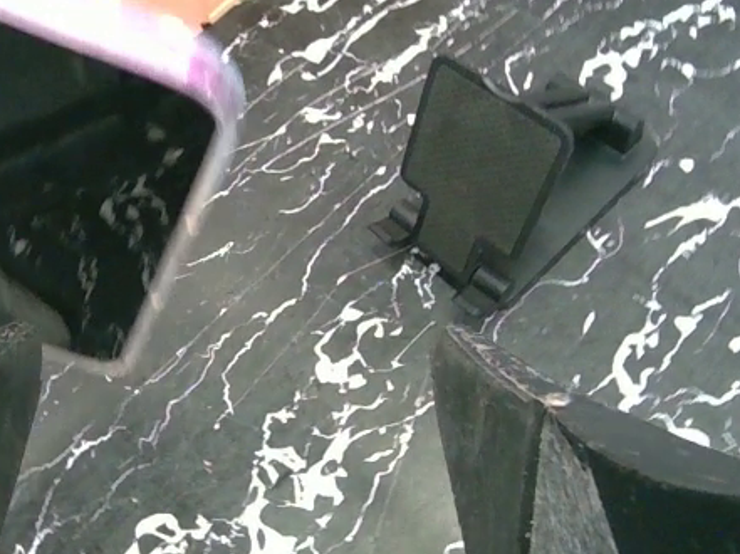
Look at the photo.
Q: Tell me the gap between the fingertips and the black stand at 524,162. In cm, please. Return JSON.
A: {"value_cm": 17.5}
